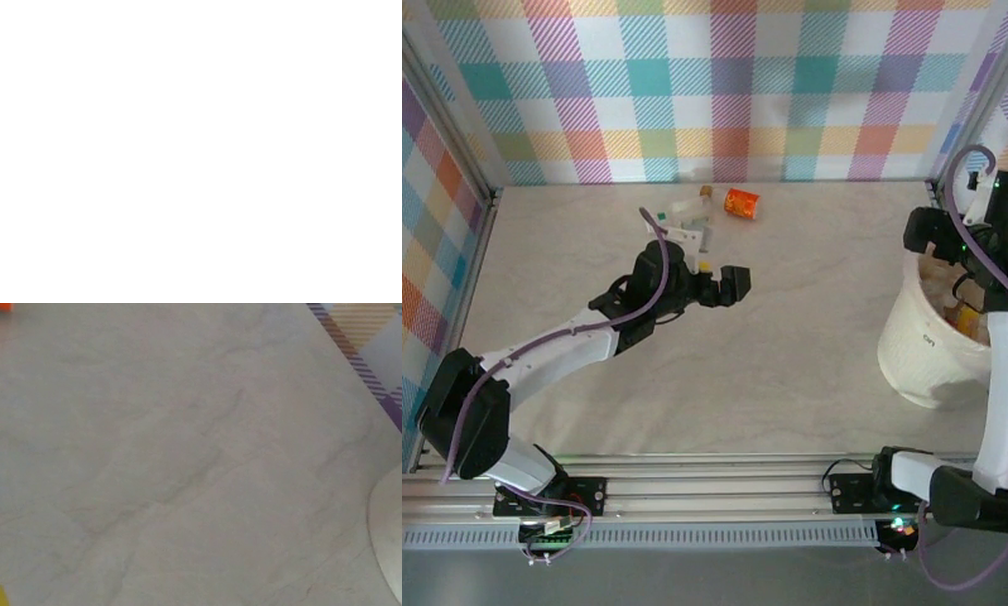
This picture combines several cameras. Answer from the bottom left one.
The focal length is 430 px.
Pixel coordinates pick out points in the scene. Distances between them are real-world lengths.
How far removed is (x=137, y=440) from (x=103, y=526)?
0.087 meters

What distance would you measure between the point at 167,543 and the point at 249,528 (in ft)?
0.266

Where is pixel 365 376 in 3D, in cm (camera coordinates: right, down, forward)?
(27.1, -12.7, 68.8)

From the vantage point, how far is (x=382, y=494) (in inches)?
17.87

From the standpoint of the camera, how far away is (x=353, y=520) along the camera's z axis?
0.446 meters

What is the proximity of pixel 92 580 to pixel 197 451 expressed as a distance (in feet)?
0.500

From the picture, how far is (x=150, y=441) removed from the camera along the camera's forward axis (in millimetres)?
380

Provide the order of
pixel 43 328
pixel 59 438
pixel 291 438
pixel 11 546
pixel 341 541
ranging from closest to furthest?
pixel 11 546
pixel 59 438
pixel 43 328
pixel 341 541
pixel 291 438

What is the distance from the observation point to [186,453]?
1.285 ft

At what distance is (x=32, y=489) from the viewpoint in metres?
0.310

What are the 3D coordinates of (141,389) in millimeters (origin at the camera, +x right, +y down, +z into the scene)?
(-57, -61, 408)

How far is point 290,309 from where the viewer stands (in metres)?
0.628

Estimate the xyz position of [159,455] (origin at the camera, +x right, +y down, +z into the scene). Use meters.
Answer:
(-0.036, 0.001, 0.377)

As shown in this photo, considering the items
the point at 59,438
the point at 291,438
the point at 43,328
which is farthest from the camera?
the point at 291,438

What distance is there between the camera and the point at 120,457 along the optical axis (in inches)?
14.10

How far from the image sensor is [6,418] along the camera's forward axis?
0.331 m

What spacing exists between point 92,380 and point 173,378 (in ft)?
0.277

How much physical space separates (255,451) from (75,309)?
228mm

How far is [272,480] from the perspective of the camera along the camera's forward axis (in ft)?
1.387

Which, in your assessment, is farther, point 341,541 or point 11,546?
point 341,541

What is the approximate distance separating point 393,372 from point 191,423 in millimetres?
403

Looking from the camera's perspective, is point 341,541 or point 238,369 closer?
point 341,541

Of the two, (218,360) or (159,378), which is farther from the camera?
(218,360)
